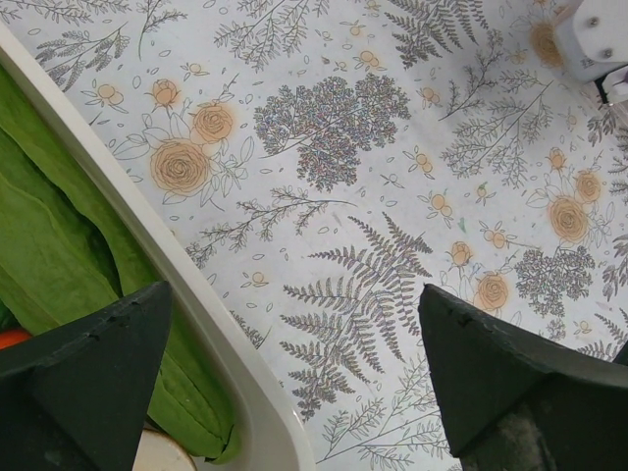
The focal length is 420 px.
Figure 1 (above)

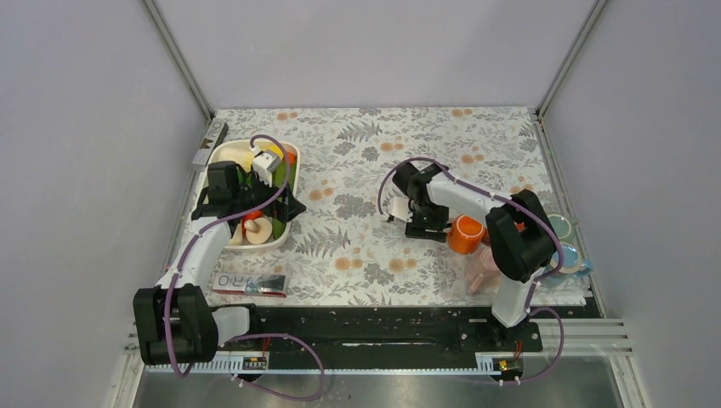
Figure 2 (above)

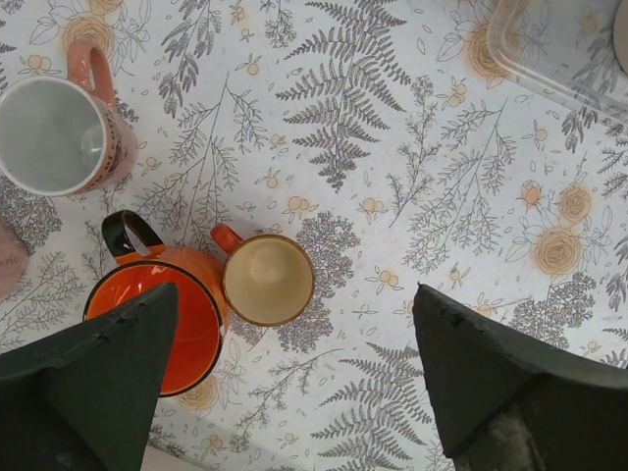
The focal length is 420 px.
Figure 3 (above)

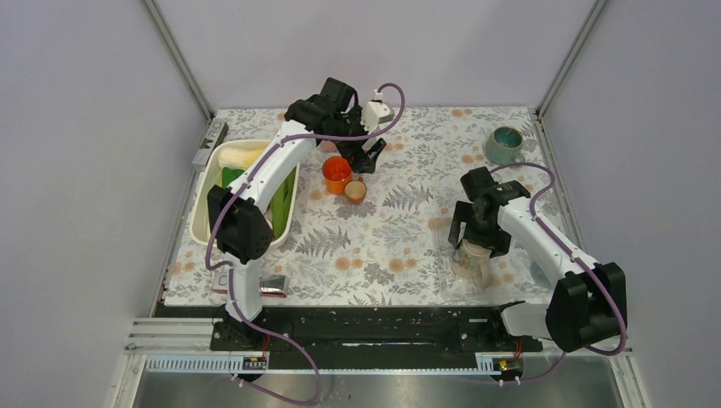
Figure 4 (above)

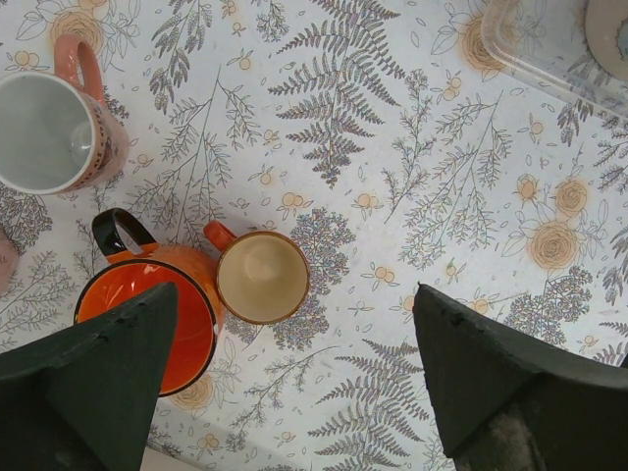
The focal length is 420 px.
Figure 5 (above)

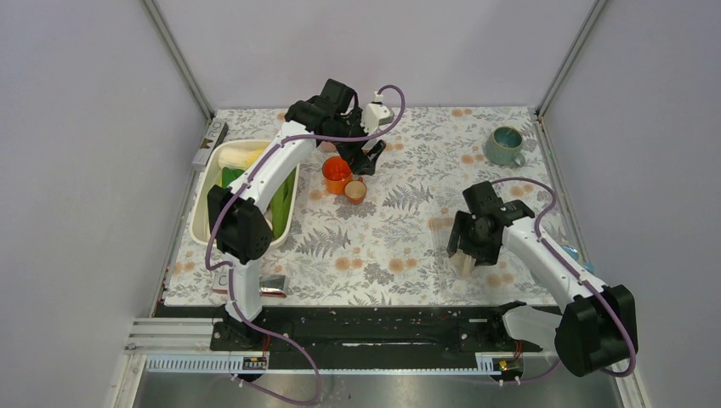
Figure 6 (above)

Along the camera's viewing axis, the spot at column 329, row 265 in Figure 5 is 0.345 m out.
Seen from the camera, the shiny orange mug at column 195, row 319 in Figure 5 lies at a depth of 0.271 m.
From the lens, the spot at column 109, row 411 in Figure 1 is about 0.099 m away.
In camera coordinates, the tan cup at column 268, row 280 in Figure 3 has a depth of 0.292 m.
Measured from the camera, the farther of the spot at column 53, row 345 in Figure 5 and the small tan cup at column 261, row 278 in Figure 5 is the small tan cup at column 261, row 278 in Figure 5.
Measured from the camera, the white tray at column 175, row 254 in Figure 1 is 0.195 m away.
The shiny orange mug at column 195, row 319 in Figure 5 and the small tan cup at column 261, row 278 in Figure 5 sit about 0.051 m from each other.
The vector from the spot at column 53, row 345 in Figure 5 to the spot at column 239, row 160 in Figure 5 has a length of 0.256 m.
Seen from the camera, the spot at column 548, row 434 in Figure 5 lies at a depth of 0.069 m.
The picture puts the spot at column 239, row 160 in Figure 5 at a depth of 0.329 m.
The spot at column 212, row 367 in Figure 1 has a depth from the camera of 0.233 m.
